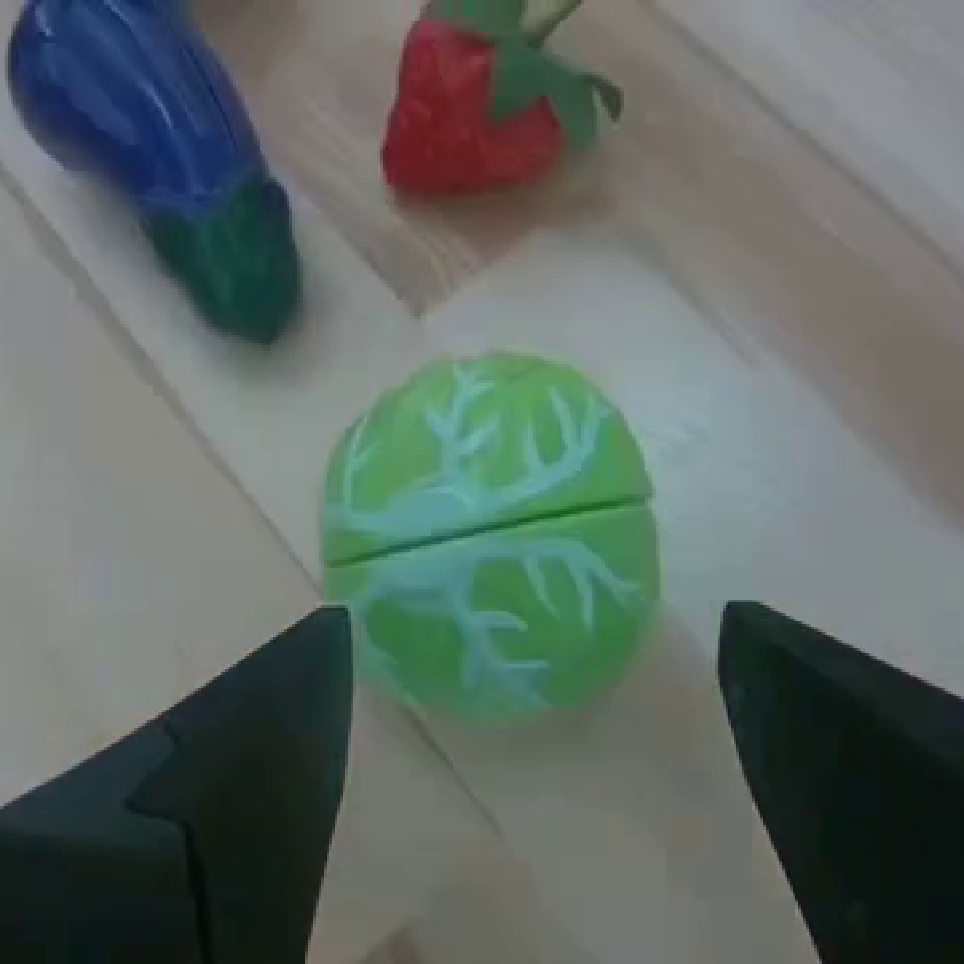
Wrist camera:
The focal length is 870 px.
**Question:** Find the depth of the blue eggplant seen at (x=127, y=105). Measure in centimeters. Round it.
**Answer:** About 15 centimeters.

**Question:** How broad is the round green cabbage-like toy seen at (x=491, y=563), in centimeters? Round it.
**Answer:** About 5 centimeters.

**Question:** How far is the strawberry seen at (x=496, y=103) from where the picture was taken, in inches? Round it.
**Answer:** About 6 inches.

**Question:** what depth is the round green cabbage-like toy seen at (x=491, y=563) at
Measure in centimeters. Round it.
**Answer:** About 11 centimeters.

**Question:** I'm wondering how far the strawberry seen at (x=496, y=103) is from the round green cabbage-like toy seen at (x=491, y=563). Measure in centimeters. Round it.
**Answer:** About 8 centimeters.

